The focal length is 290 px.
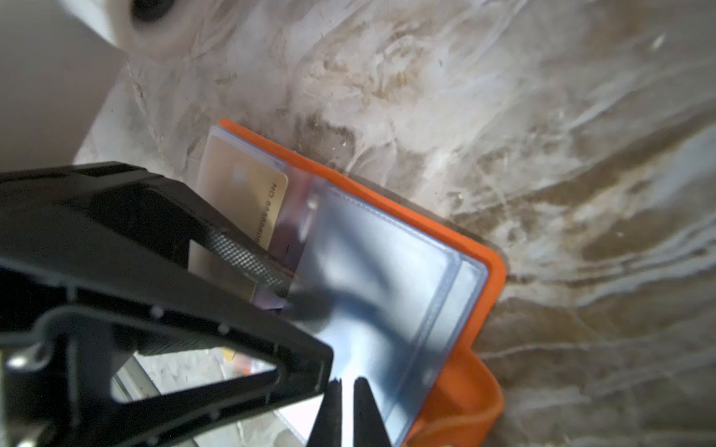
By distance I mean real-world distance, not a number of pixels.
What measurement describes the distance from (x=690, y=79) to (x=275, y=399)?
0.424ft

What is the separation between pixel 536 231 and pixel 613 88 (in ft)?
0.126

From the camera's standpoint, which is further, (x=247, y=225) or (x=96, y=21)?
(x=247, y=225)

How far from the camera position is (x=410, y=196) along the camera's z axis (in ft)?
0.342

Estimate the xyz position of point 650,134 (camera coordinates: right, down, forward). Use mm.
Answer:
(72, -20, 74)

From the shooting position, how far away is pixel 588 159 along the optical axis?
80 mm

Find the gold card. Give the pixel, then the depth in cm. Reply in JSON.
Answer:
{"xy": [248, 183], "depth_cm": 12.6}

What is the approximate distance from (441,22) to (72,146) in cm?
12.6

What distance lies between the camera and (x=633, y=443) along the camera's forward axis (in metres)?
0.075

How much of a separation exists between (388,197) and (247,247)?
0.055m

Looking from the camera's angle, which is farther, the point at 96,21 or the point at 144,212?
the point at 144,212

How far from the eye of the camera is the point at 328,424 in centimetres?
7.1

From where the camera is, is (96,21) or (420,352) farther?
(420,352)

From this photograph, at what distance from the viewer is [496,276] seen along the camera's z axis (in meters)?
0.088

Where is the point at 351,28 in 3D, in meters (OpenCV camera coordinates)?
(-0.003, -0.072, 0.116)

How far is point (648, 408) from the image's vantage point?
74 millimetres

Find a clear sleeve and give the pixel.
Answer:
[387,287]

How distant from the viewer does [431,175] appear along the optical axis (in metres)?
0.100

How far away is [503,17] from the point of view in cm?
8.9
